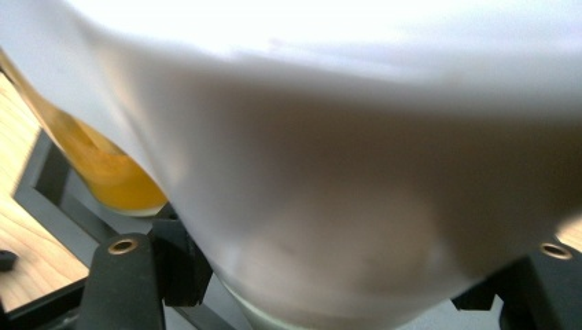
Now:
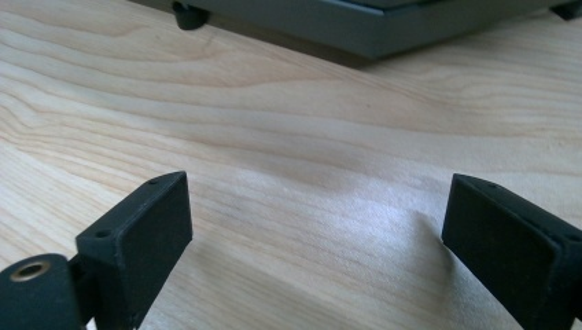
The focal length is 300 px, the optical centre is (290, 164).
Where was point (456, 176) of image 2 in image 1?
out of view
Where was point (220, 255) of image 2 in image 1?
out of view
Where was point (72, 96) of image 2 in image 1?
out of view
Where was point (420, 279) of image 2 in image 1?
out of view
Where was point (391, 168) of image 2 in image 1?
out of view
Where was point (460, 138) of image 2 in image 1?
out of view
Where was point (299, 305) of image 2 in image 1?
out of view
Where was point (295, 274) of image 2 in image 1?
out of view
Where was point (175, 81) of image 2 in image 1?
out of view
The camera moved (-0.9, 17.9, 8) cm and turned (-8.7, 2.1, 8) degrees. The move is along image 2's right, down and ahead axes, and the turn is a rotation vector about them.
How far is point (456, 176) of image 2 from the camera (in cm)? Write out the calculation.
Match in image 1: out of view, so can't triangulate
Estimated depth ≈ 6.5 cm
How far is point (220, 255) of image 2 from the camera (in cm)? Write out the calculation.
Match in image 1: out of view, so can't triangulate
Estimated depth ≈ 7.9 cm
